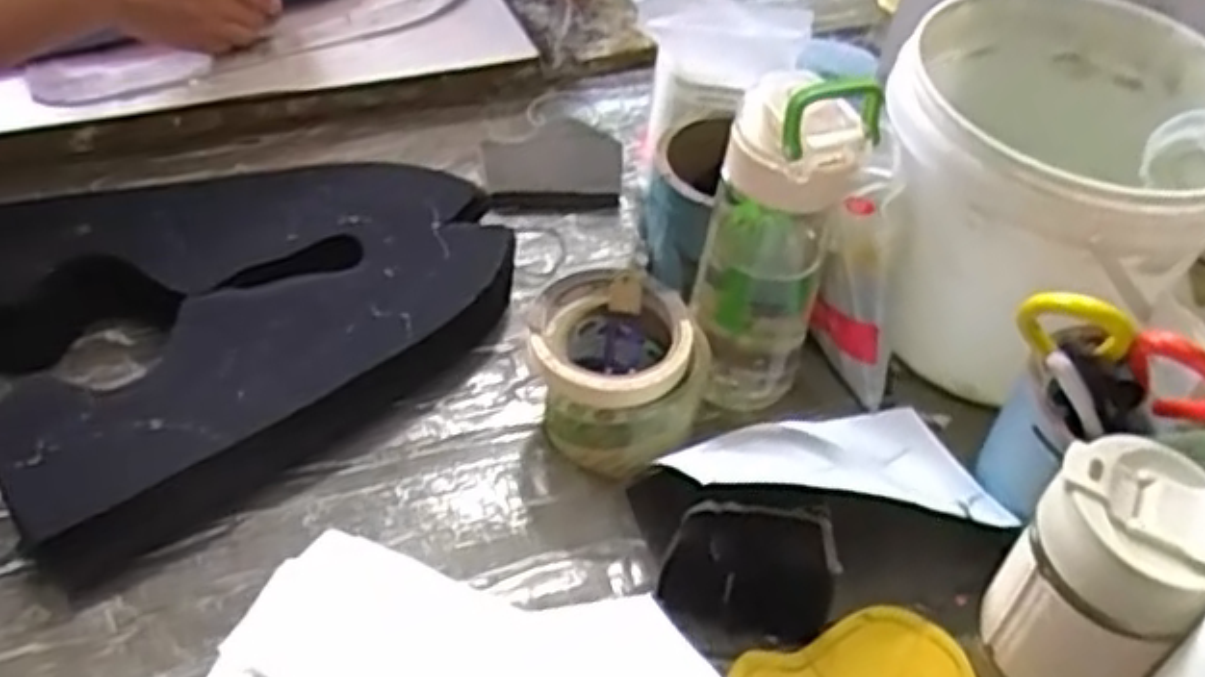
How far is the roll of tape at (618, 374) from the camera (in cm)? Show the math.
Endpoints: (617, 267), (617, 480)
Real size ≈ 12.5 cm
Size in the image = 480 - 267 = 213 px
Focal length ≈ 1140 px
Depth = focal length · real size / size in the image = 1140 · 12.5 / 213 = 66.9 cm
